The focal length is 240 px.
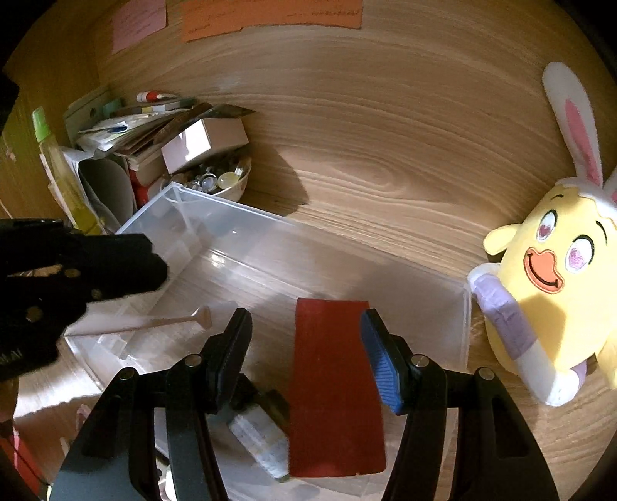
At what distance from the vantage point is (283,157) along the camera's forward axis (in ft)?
0.851

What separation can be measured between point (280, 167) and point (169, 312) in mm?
201

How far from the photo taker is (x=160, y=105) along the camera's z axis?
201mm

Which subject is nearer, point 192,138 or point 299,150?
point 192,138

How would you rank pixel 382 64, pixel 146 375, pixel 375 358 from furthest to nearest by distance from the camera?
1. pixel 382 64
2. pixel 375 358
3. pixel 146 375

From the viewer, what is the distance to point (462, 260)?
243 millimetres

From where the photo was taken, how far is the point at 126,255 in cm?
8.4

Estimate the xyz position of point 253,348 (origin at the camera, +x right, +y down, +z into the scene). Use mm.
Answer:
(-40, 73, 178)

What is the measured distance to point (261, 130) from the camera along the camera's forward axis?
242mm

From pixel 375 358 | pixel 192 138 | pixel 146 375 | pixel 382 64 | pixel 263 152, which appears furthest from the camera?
pixel 263 152

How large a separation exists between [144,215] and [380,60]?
9.54 inches

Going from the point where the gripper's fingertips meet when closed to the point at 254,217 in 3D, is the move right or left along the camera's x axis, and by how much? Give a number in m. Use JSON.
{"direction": "left", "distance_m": 0.037}

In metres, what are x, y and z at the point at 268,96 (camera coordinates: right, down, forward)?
(-0.037, -0.168, 0.208)

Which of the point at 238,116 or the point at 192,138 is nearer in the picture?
the point at 192,138

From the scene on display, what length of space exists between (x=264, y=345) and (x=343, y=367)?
7.3 centimetres

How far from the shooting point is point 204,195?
18.0 centimetres

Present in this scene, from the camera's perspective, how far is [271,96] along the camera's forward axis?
0.207 m

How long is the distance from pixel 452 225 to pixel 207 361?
26.7 cm

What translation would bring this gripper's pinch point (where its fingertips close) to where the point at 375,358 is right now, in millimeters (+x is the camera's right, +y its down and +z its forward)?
(29, 7, -38)

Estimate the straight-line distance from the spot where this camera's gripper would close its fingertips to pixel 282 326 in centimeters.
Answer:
6.8

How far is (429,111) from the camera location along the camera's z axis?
0.162 m

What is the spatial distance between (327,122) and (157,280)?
0.206m

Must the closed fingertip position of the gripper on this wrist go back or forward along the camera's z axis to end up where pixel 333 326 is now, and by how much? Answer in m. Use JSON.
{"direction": "forward", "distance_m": 0.027}

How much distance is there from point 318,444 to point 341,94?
265 millimetres

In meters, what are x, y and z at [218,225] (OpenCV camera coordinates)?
(-0.075, -0.027, 0.198)

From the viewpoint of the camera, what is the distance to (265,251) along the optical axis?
19.7cm

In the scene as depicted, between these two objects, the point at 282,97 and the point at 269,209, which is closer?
the point at 282,97
